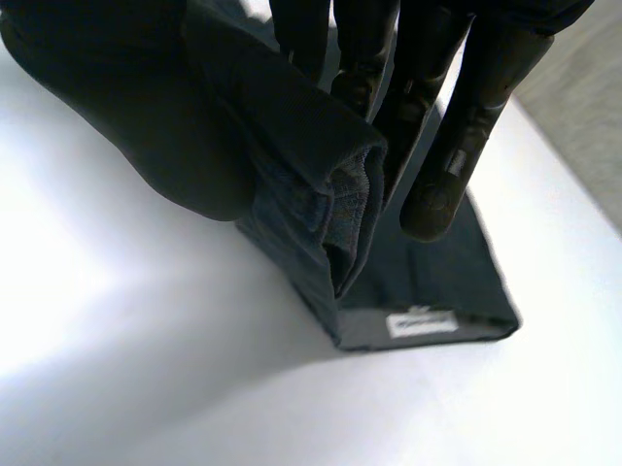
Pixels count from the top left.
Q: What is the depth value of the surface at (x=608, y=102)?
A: about 59.8 centimetres
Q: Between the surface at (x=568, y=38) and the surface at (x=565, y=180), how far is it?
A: about 23.2 centimetres
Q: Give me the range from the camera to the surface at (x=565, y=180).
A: about 63.4 centimetres
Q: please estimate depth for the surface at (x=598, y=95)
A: about 60.7 centimetres
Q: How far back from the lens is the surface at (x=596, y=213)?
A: about 61.9 centimetres
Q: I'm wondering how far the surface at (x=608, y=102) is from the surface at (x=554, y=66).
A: about 10.6 centimetres
